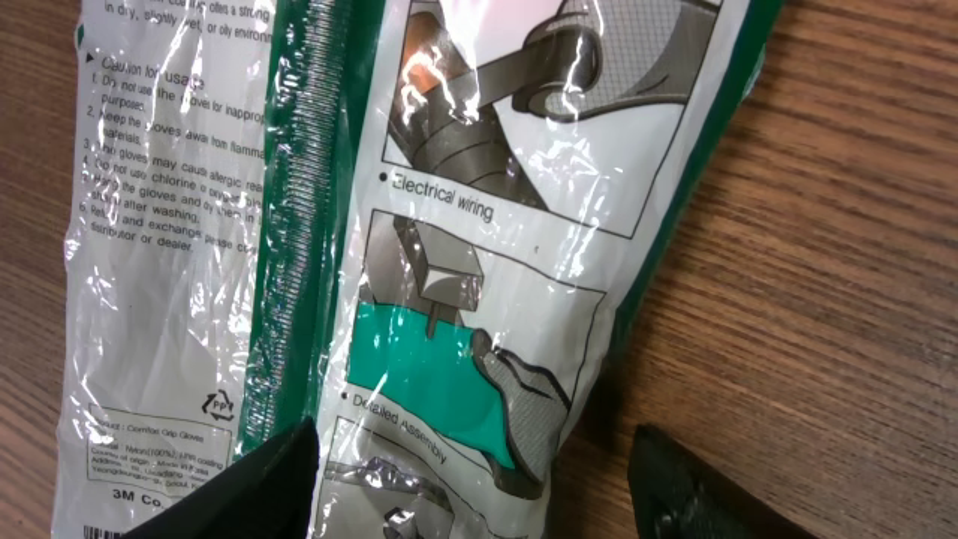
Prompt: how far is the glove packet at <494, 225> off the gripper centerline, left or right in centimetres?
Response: Right by 0.3 cm

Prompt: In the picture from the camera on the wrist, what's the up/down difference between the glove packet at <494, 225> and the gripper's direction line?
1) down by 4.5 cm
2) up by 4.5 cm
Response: 2)

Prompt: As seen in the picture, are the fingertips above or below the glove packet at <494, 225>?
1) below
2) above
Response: 1)

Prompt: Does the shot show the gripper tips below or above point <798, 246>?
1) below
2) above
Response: 1)

